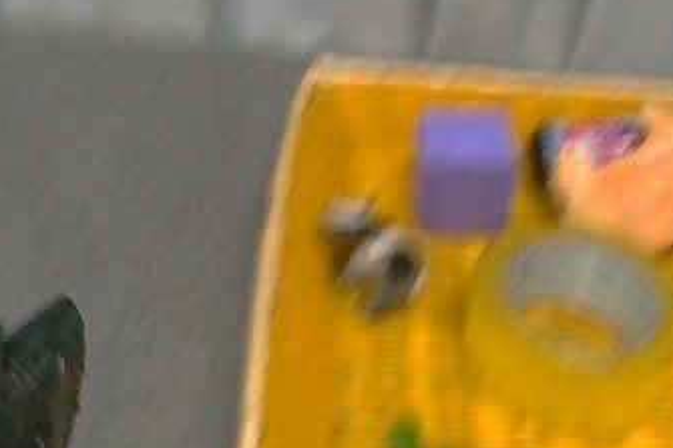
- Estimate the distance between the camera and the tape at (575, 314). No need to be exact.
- Looks like 47 cm.
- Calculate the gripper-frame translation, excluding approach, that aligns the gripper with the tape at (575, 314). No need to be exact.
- It needs 13 cm to the right and 24 cm down.
